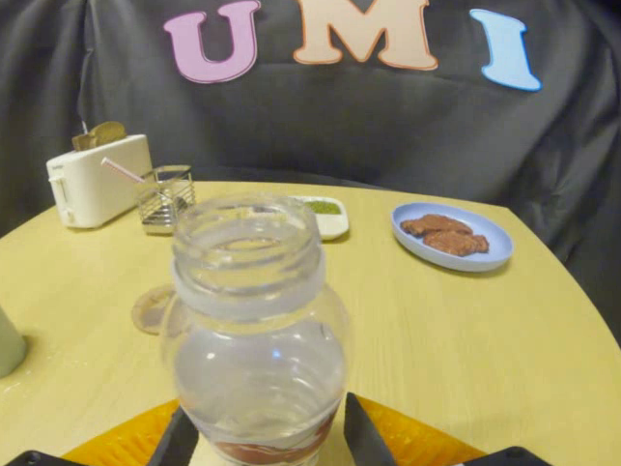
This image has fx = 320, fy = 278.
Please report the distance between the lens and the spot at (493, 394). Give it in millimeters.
216 millimeters
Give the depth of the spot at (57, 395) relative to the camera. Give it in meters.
0.186 meters
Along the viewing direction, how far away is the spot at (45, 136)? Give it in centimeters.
74.5 centimeters
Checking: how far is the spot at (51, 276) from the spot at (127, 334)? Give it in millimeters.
240 millimeters
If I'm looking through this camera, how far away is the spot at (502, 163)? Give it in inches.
26.7 inches
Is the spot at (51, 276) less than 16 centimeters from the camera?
no
